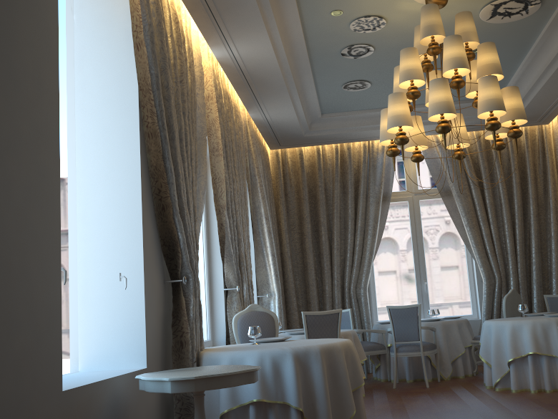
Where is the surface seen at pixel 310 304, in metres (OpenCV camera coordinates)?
(0.55, 1.64, 10.97)

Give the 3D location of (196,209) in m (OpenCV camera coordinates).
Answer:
(-0.76, 0.00, 5.91)

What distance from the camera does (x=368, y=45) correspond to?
25.9 feet

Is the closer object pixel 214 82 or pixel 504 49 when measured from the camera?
pixel 214 82

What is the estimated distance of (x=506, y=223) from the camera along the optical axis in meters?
10.8

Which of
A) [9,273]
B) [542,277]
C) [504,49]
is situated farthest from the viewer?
[542,277]

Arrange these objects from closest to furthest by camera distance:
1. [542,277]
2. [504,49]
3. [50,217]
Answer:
[50,217] < [504,49] < [542,277]

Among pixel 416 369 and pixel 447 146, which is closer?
pixel 447 146

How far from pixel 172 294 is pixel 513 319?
4.47 m

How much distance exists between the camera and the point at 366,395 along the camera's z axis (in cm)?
808

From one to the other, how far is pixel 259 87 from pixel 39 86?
5043 millimetres

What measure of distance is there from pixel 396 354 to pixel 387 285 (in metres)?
9.22

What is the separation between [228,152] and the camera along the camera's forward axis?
7.82m

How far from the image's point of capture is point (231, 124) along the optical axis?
8195 millimetres

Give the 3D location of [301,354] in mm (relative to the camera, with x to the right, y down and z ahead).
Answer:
(182, 1166, 5084)

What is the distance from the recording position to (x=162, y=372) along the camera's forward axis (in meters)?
4.34

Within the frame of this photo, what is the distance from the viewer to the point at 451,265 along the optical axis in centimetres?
1753

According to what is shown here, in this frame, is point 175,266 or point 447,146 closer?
point 175,266

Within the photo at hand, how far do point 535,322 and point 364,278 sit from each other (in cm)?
384

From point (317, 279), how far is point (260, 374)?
6399 millimetres

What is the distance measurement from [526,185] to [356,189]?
301 centimetres

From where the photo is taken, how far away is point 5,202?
10.2 feet

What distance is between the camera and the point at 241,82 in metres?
8.19
